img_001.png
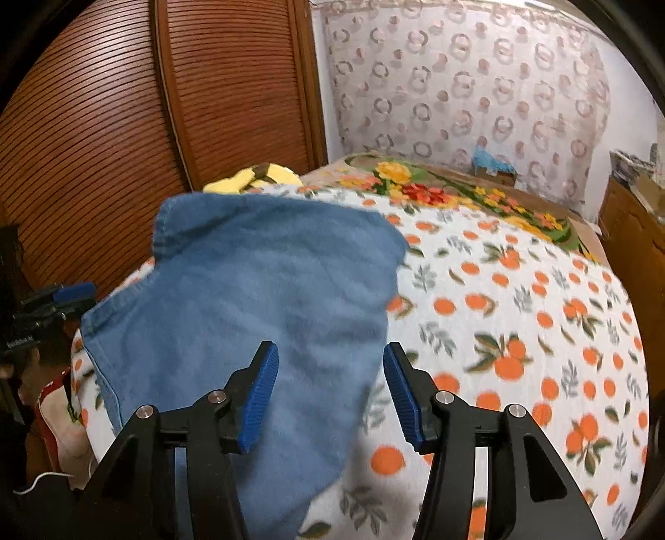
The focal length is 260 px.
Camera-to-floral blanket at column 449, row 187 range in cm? 104.8 centimetres
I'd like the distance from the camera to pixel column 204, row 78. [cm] 62.4 centimetres
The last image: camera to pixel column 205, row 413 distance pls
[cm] 6.3 centimetres
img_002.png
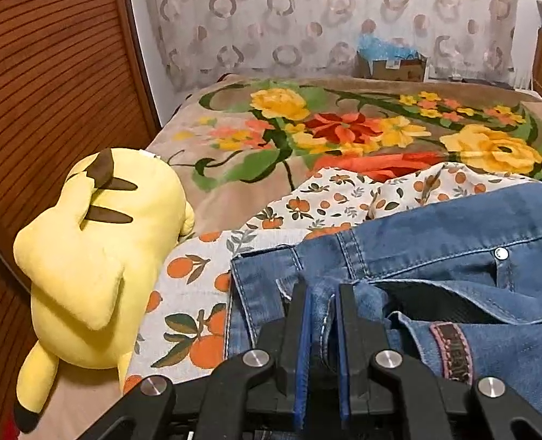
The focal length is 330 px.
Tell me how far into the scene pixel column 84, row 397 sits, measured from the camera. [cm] 39.1 centimetres
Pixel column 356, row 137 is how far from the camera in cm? 84.3 centimetres
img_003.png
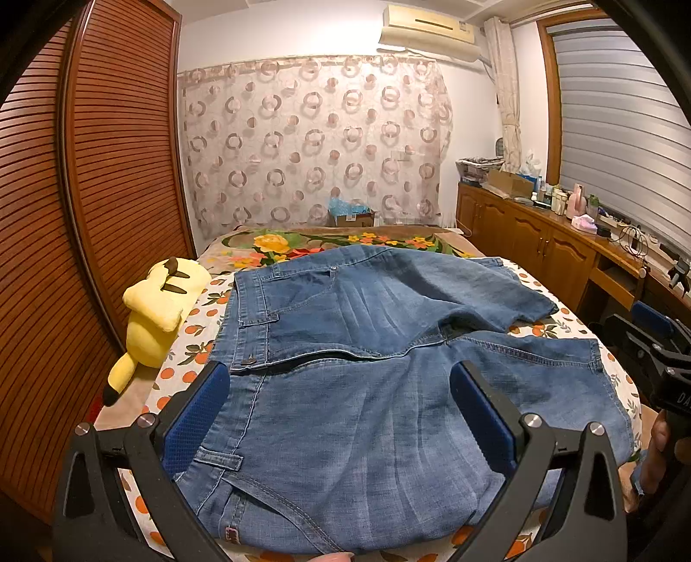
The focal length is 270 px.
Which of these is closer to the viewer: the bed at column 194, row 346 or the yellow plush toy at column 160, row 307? the bed
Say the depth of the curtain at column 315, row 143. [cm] 187.0 centimetres
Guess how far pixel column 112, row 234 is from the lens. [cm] 62.1 centimetres
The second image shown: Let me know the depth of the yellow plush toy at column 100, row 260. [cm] 39.4 centimetres
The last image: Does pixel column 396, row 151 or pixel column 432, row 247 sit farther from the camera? pixel column 396, row 151
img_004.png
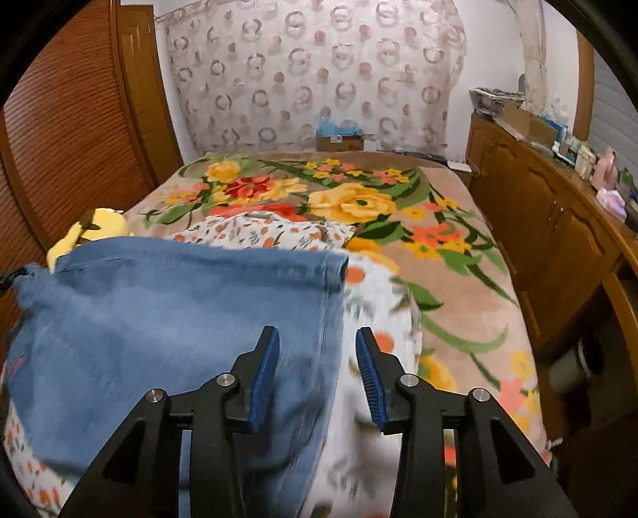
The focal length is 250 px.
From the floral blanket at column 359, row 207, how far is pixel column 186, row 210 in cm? 57.5 centimetres
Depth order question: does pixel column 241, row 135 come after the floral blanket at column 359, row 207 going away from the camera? yes
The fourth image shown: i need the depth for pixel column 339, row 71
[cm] 134.8 centimetres
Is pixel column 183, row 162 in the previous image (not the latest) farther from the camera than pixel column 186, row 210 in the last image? yes
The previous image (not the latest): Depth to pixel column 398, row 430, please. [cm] 18.9 centimetres
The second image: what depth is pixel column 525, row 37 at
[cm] 136.4 centimetres
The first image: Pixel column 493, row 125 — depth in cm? 131.2 centimetres
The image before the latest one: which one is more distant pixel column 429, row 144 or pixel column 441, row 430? pixel column 429, row 144
